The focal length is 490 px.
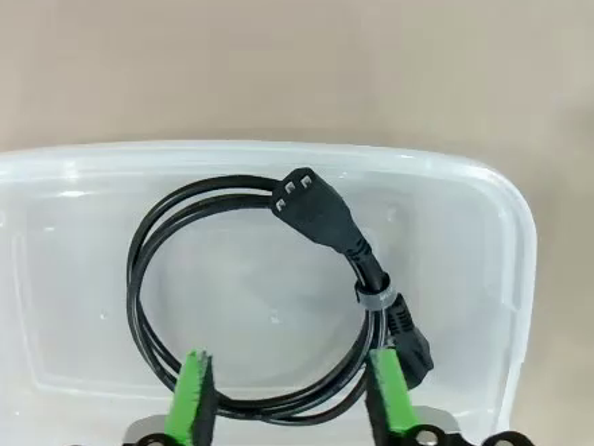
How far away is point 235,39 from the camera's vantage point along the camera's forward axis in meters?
0.283

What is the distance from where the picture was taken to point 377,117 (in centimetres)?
29.5

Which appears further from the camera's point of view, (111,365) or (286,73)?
(111,365)

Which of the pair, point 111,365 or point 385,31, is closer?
point 385,31

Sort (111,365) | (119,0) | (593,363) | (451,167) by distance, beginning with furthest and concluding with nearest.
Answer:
(593,363), (111,365), (119,0), (451,167)

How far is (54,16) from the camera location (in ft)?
0.894

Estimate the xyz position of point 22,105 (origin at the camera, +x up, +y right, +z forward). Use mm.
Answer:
(80, -180, 282)

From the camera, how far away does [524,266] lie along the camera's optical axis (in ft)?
0.633

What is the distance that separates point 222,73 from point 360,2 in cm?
9.6

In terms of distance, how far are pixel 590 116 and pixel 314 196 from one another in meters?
0.235

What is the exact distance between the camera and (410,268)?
312 mm

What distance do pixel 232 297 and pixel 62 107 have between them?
0.165 meters

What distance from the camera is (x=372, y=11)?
0.283 m

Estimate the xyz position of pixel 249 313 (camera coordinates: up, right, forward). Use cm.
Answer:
(-5.8, -3.0, 30.8)

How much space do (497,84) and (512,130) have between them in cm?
3.2

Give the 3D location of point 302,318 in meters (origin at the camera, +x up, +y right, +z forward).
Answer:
(-0.061, 0.004, 0.310)

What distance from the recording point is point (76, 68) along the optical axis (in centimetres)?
28.0

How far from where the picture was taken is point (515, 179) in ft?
1.005

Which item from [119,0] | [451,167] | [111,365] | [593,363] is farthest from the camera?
[593,363]

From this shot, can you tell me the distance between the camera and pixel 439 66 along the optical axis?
0.954ft

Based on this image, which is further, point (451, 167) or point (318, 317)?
point (318, 317)

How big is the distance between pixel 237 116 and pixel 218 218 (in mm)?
64
